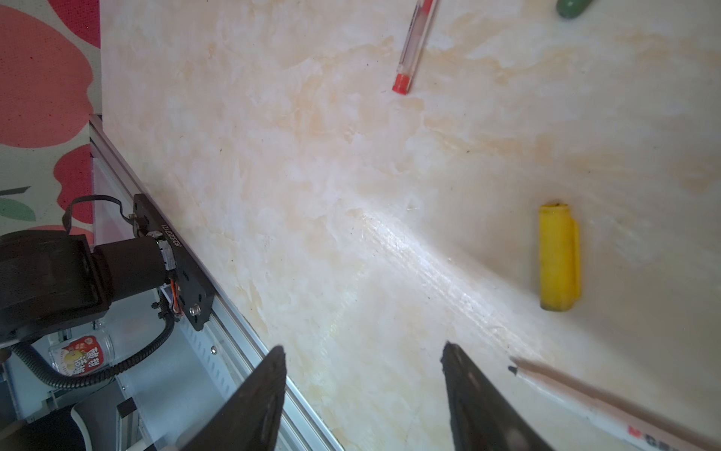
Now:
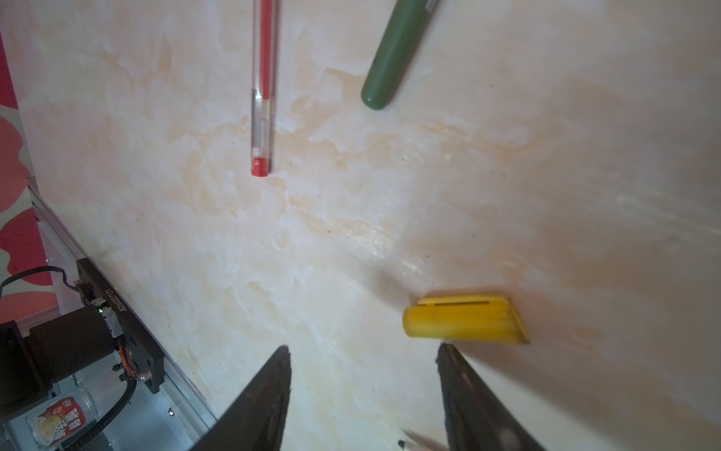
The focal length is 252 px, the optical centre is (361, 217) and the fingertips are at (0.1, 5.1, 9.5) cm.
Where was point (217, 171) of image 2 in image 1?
[338, 95]
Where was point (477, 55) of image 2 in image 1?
out of view
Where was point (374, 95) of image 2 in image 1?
[575, 1]
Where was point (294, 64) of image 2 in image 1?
out of view
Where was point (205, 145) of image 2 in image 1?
[330, 69]
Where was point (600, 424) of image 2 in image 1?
out of view
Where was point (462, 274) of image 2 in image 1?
[631, 187]
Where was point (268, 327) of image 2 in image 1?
[361, 255]
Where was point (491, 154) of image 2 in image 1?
[698, 61]
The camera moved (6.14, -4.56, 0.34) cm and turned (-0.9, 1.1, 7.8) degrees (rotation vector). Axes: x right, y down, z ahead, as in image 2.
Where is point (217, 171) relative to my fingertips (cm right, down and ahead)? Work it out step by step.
Same point in image 1: (338, 95)
Lens distortion: small
Without the rotation = (338, 95) rotated by (0.9, -1.1, -7.8) degrees = (316, 94)
Disparity in x = 316 − 217 = 99 px
Pixels from centre = 316 − 361 = -45 px
Depth = (focal length × move right − pixels from centre × move ahead) / disparity = (252 × 6.14 − (-45) × 0.34) / 99 = (1547.28 − (-15.3)) / 99 = 1562.58 / 99 = 15.8 cm
Right of the camera ≈ -9.1 cm
Down from the camera ≈ -2.7 cm
Offset = (right, down, depth) − fingertips = (-9.1, -2.7, 15.8) − (0.1, 5.1, 9.5) = (-9.2, -7.8, 6.3) cm
Between the fingers? no
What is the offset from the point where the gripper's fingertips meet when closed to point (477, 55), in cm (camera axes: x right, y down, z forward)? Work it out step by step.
Same point in image 1: out of view, so can't triangulate
Depth ≈ 7.8 cm
Right of the camera ≈ 3.6 cm
Down from the camera ≈ -4.7 cm
Offset = (right, down, depth) − fingertips = (3.6, -4.7, 7.8) − (0.1, 5.1, 9.5) = (3.5, -9.8, -1.7) cm
Between the fingers? no
